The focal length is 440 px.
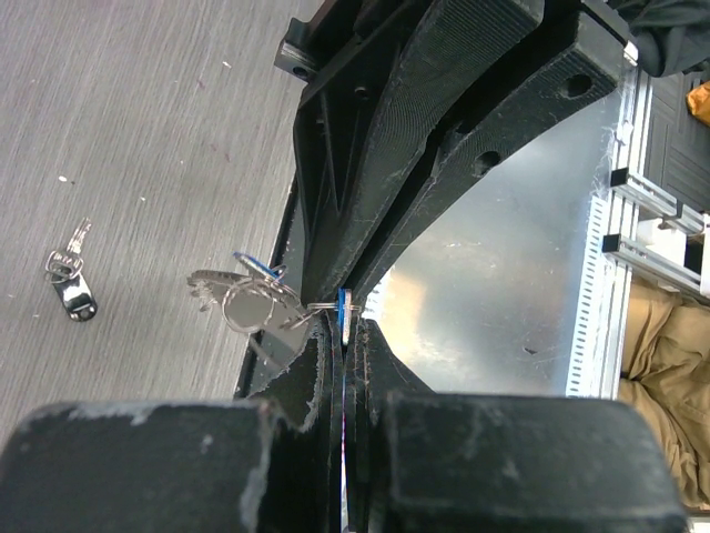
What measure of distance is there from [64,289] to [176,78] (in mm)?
214

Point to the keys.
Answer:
(239, 303)

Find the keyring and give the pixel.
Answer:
[318,305]

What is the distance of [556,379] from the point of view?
0.625 meters

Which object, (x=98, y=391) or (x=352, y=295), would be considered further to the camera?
(x=98, y=391)

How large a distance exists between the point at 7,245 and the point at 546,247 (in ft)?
2.040

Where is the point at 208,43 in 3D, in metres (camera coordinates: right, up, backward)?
(-0.144, 0.218, -0.419)

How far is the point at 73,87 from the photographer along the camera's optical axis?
14.37 inches

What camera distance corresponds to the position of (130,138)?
38.4 centimetres

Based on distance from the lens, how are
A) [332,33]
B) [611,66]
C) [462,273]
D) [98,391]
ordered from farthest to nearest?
1. [462,273]
2. [98,391]
3. [332,33]
4. [611,66]

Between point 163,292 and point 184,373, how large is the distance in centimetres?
7.6

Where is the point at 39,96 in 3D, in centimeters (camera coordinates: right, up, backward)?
(-26.0, 14.2, -35.3)

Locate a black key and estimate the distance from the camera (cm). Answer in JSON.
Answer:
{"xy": [70, 287], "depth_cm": 35.6}

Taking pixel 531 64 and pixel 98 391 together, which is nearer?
pixel 531 64

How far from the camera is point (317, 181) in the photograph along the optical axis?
0.541ft

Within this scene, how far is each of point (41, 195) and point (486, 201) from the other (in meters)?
0.486

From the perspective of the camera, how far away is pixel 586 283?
668 millimetres

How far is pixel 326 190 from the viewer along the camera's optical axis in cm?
15.7

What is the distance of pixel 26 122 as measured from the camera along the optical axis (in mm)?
349

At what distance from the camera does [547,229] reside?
2.070ft
